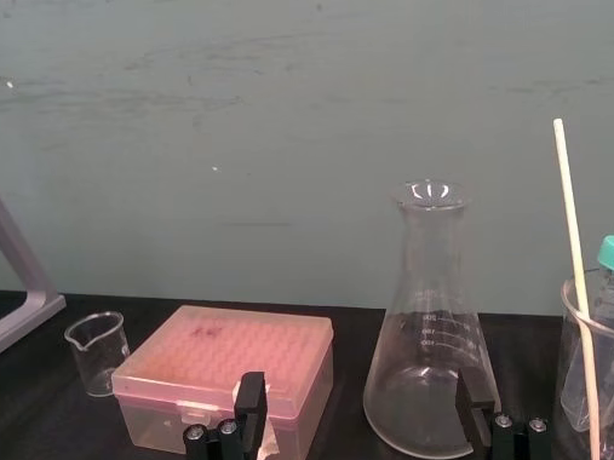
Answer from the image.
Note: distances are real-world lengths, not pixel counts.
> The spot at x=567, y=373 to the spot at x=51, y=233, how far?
About 0.817 meters.
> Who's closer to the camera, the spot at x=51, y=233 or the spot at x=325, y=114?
The spot at x=325, y=114.
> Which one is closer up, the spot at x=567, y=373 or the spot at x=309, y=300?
The spot at x=567, y=373.
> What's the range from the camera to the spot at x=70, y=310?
About 0.471 meters.
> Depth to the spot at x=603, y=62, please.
About 0.524 meters.
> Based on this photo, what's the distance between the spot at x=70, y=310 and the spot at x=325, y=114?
About 0.378 meters.
